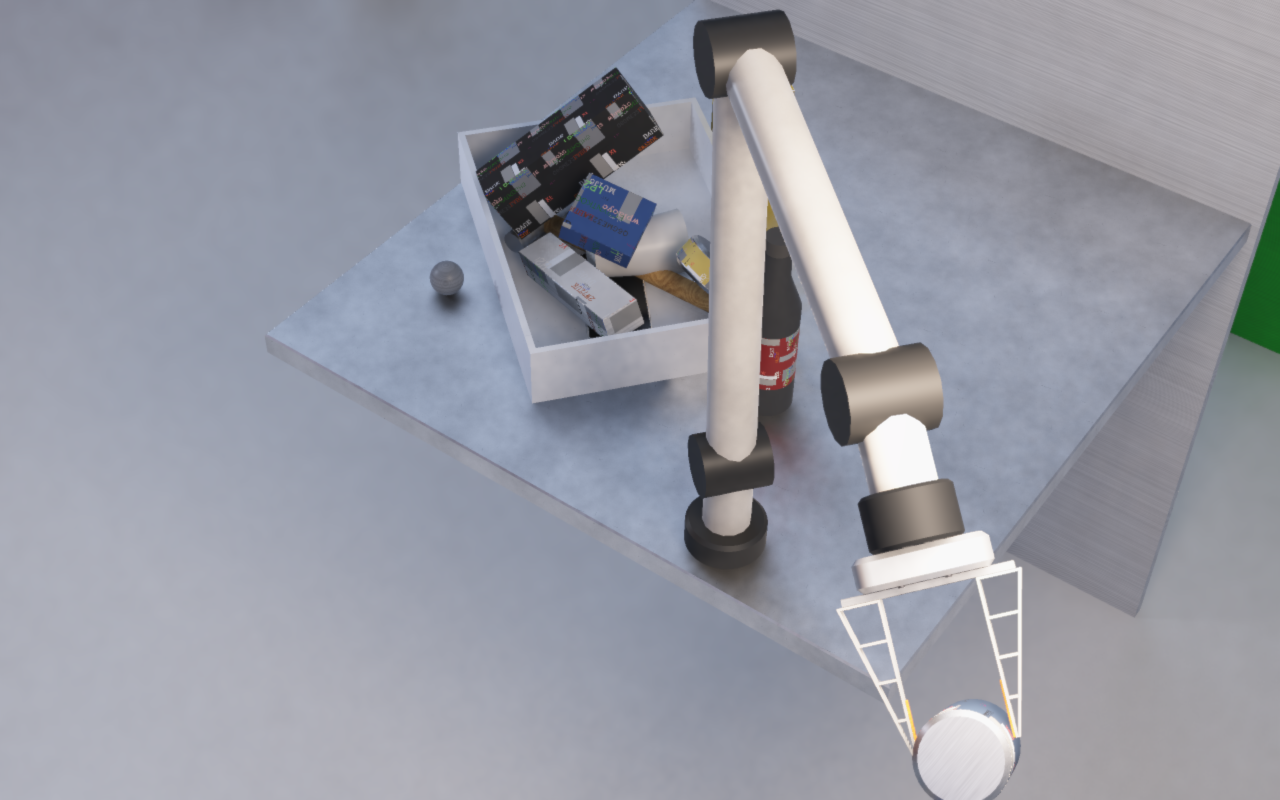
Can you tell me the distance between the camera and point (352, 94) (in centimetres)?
374.9

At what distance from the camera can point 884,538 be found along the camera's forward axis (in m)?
1.323

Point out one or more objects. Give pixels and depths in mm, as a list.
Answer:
- box (607, 220): 2148 mm

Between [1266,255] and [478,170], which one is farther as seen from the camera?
[1266,255]

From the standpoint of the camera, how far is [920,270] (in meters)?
2.243

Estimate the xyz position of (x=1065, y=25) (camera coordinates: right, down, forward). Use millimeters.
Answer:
(519, -457, 2309)

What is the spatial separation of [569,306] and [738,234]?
522mm

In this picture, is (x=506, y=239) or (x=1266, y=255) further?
(x=1266, y=255)

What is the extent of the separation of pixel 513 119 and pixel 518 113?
22mm

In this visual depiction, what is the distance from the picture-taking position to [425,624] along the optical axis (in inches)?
111.03

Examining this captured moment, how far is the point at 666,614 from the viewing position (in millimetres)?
2841

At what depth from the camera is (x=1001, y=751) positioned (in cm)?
126.0

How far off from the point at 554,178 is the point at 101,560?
112.7cm

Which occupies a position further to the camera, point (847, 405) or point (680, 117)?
point (680, 117)

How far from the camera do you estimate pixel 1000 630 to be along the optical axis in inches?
111.38

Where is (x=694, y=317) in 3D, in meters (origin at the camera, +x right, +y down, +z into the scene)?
(0.063, -0.095, 2.175)

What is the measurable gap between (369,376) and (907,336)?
610mm

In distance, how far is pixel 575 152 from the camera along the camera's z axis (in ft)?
7.162
